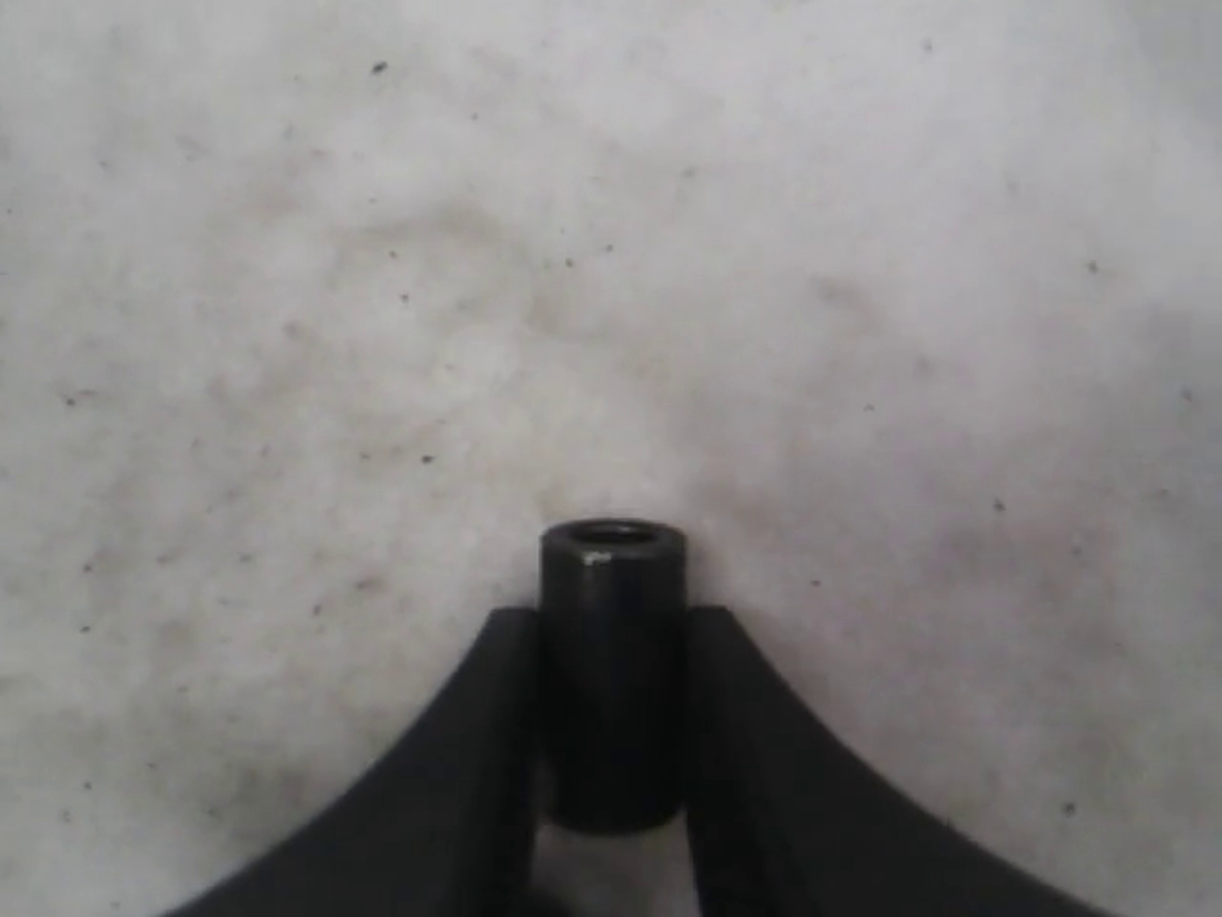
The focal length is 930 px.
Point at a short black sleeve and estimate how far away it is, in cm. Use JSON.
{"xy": [613, 574], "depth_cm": 10.3}
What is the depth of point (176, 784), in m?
0.13
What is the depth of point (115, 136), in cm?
11.6
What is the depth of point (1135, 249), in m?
0.12
